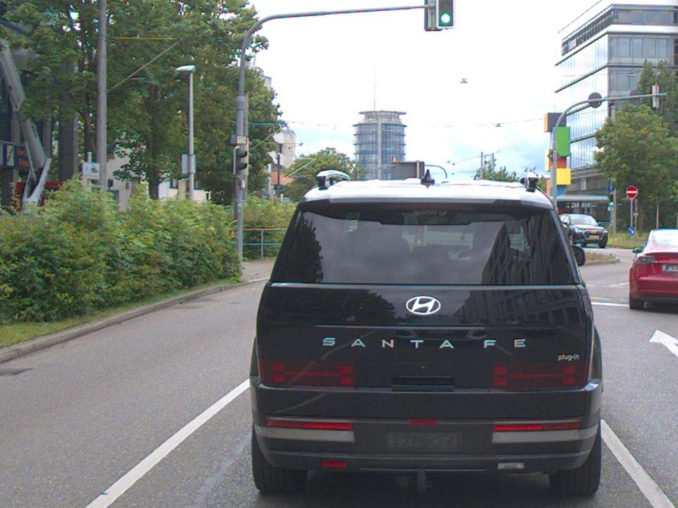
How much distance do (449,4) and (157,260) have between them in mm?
9549

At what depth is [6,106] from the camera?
4535 cm

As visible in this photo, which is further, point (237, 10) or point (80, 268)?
point (237, 10)

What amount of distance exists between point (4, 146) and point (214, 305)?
25.8 metres

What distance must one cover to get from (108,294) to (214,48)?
3150 cm

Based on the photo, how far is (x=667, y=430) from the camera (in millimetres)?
8466

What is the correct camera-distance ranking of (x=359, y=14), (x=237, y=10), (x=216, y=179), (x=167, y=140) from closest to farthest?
(x=359, y=14), (x=167, y=140), (x=237, y=10), (x=216, y=179)

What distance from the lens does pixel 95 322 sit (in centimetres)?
1703

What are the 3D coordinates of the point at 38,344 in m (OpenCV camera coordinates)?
(-3.61, 1.04, 14.61)

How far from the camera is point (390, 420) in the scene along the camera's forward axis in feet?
17.7

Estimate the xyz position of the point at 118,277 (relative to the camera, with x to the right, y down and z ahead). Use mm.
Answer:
(-3464, 342, 18956)

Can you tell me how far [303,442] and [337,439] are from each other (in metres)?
0.15

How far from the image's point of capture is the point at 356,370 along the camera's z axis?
5.51 m

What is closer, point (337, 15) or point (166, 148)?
point (337, 15)

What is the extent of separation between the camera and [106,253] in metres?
18.0

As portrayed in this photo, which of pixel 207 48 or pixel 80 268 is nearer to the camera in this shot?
pixel 80 268

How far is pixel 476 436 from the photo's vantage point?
213 inches

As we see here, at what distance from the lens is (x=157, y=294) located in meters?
20.7

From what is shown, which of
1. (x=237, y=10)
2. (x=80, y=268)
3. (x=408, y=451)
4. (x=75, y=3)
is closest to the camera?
(x=408, y=451)

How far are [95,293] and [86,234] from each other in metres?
0.99

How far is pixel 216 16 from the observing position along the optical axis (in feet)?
159

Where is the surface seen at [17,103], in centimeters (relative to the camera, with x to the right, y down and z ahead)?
(-1083, -486, 4076)

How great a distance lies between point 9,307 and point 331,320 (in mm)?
11182
